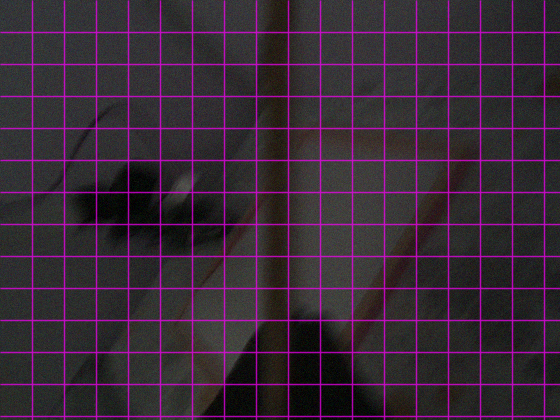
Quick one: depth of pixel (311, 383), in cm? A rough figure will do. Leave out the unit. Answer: 6
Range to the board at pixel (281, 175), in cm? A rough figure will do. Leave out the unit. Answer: 7
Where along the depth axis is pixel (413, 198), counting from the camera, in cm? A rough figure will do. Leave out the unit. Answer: 48
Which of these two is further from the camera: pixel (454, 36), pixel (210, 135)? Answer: pixel (210, 135)
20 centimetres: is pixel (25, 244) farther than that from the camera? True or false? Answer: True
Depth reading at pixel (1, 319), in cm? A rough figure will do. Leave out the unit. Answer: 73
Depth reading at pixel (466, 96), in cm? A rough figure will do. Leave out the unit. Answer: 52
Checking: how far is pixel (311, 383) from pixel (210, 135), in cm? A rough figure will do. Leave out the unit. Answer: 88
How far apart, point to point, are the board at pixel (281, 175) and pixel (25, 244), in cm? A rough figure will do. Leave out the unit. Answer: 60
